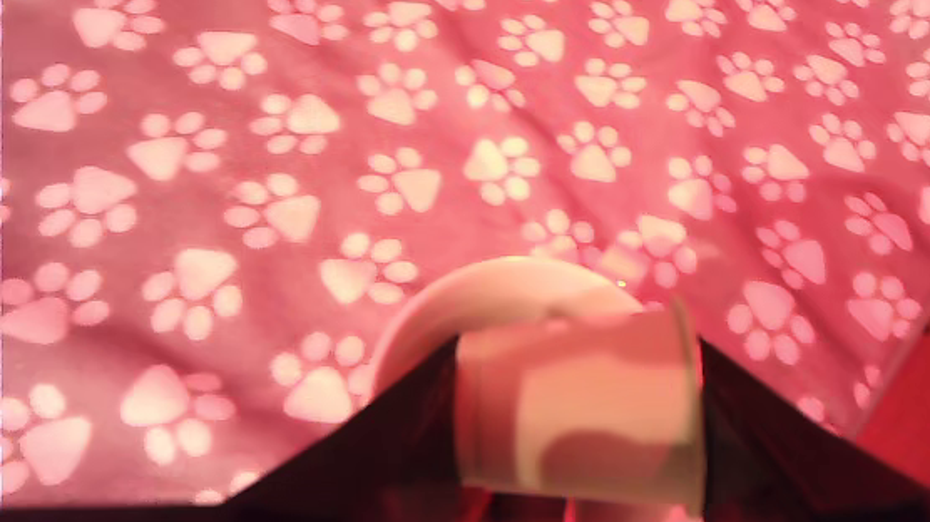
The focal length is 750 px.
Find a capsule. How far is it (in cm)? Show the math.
Pixel: (577, 402)
Edges: (575, 320), (581, 499)
Size in the image = √((581 − 575)² + (499 − 320)²) = 179 px
True size ≈ 2.6 cm
Distance from the camera = focal length × true size / size in the image = 750 × 2.6 / 179 = 10.9 cm
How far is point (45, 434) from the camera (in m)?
0.23
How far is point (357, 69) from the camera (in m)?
0.33
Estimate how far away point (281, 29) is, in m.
0.33
